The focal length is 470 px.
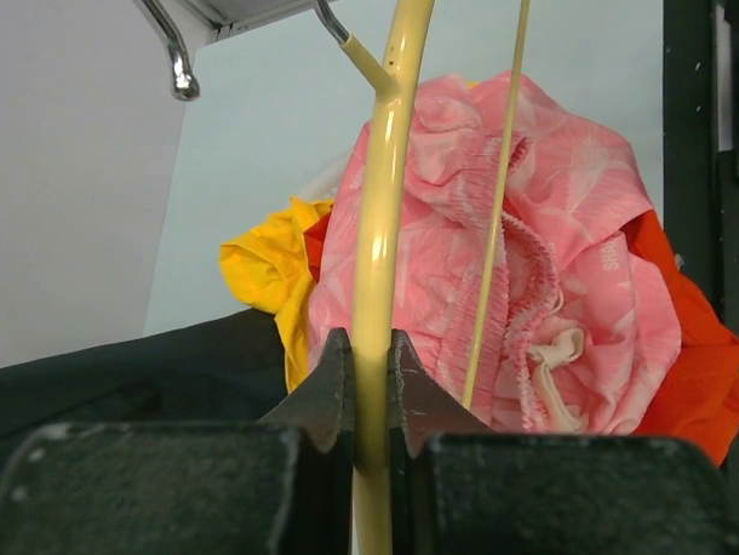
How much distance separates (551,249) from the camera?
0.291m

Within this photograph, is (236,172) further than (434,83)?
Yes

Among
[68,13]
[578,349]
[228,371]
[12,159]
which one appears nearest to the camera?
[578,349]

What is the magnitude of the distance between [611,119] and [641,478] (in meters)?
0.501

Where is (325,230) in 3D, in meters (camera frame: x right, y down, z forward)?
(-0.039, -0.042, 0.422)

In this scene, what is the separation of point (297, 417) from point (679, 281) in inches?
11.79

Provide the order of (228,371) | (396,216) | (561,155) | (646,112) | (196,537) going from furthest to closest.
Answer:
(646,112) → (228,371) → (561,155) → (396,216) → (196,537)

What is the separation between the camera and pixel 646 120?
43.4cm

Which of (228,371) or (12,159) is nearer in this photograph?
(228,371)

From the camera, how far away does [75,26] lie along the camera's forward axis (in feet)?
2.148

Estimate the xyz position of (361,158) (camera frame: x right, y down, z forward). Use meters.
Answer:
(-0.007, -0.103, 0.404)

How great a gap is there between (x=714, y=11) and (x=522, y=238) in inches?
13.92

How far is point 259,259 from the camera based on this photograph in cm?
46.9

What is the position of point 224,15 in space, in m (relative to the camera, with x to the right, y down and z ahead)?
(-0.255, -0.463, 0.833)

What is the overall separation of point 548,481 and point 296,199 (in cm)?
43.8

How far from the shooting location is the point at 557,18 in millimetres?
500

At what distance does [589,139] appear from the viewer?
349mm

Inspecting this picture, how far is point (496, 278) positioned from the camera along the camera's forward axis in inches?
11.39

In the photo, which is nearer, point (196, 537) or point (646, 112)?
point (196, 537)

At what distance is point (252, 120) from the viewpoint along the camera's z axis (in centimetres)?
71.2

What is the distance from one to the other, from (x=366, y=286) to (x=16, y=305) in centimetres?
65.0

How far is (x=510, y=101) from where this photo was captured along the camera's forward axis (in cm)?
35.0

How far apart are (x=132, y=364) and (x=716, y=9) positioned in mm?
581
